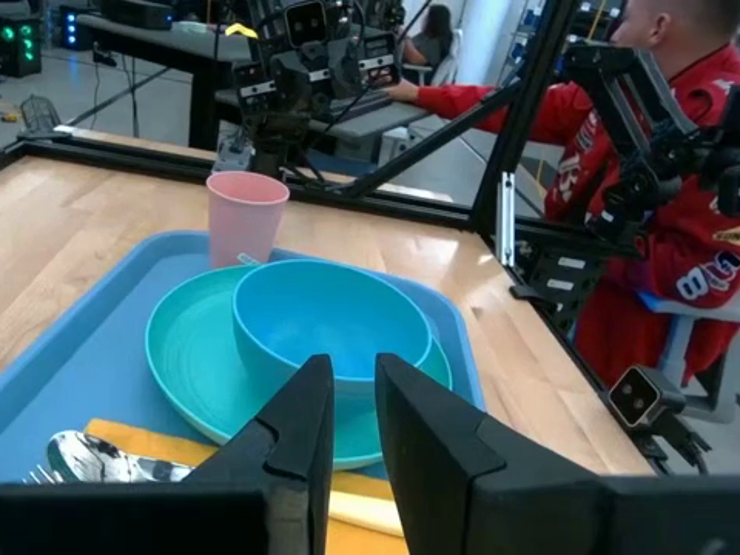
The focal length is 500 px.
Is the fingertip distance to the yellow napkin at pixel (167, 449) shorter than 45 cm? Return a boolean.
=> True
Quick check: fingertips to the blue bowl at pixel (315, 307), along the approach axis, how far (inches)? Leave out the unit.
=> 12.4
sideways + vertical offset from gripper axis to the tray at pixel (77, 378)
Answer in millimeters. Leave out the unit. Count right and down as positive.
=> (-188, 148)
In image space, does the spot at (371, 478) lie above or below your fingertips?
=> Below
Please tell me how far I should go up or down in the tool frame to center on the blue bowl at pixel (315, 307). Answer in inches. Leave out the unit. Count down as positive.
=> 4.6
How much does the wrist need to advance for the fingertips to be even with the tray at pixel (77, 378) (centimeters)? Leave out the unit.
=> 24.4
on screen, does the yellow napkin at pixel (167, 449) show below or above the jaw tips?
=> Below
